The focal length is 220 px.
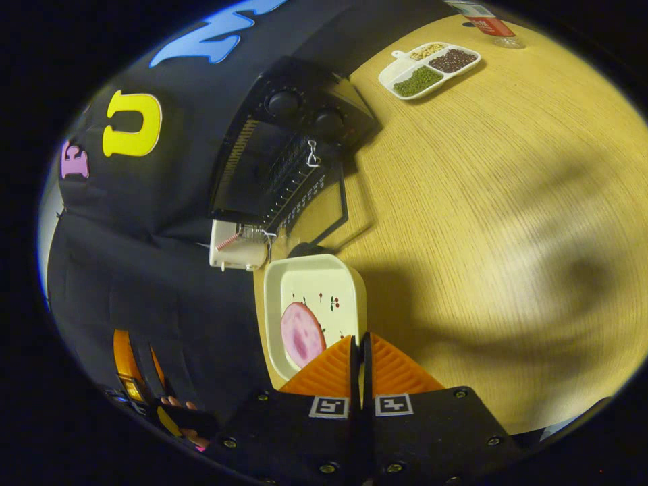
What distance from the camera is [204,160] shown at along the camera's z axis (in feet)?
2.265

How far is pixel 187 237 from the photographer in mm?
930

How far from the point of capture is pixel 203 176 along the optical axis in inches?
29.15

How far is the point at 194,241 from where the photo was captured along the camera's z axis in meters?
0.966

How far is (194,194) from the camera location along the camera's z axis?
2.561 ft

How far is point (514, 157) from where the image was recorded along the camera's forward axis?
0.381 ft

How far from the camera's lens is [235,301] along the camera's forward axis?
929mm

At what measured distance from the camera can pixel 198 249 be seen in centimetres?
103.0
